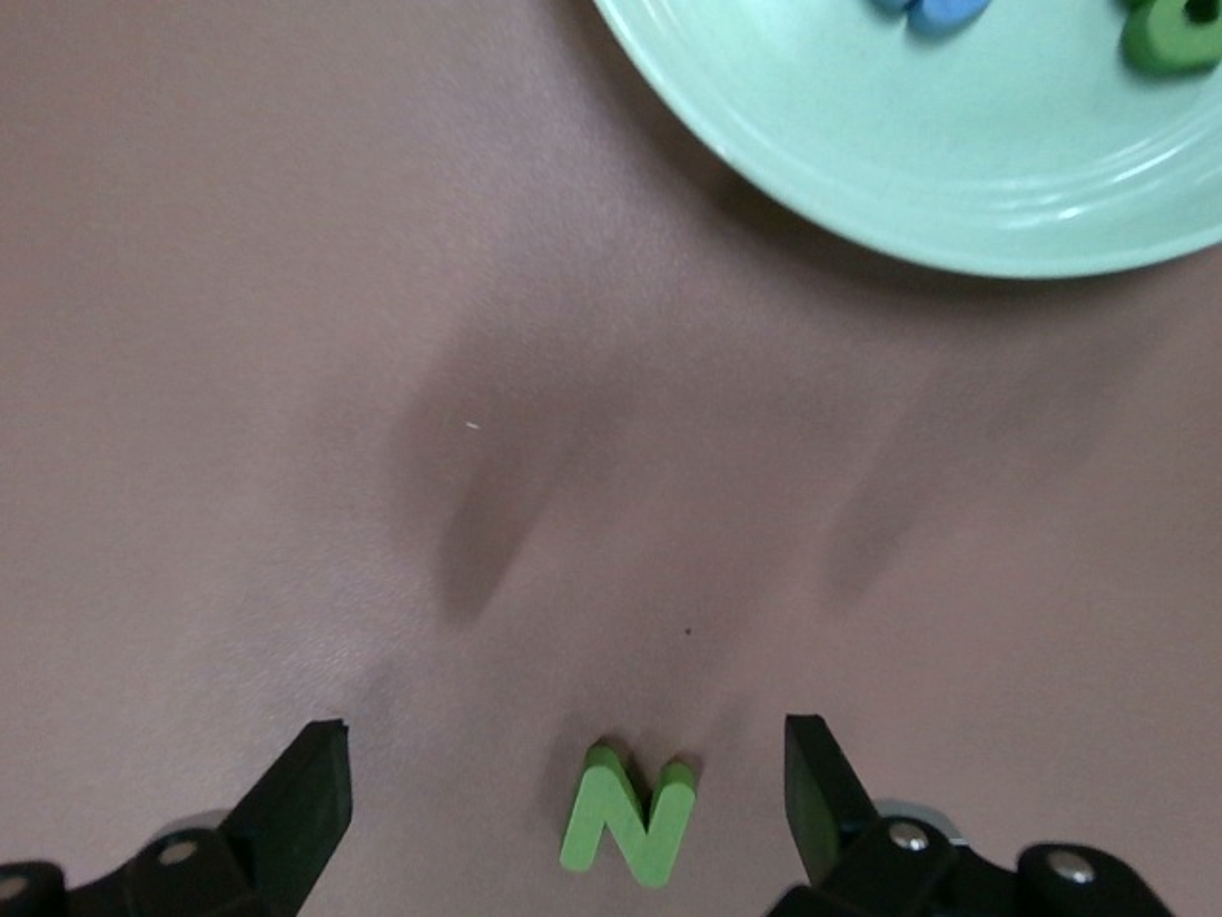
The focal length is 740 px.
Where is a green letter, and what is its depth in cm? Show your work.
Position in the image: (608, 803)
Opposite edges: (575, 803), (684, 831)
Apparent size = √((684 − 575)² + (831 − 803)²) = 113 px
True size ≈ 2.9 cm
Distance from the camera = focal length × true size ÷ apparent size = 740 × 2.9 ÷ 113 = 19.0 cm
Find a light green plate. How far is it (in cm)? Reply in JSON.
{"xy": [1003, 148], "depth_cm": 15.5}
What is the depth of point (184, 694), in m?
0.184
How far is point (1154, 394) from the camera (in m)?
0.174
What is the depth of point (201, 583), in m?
0.179
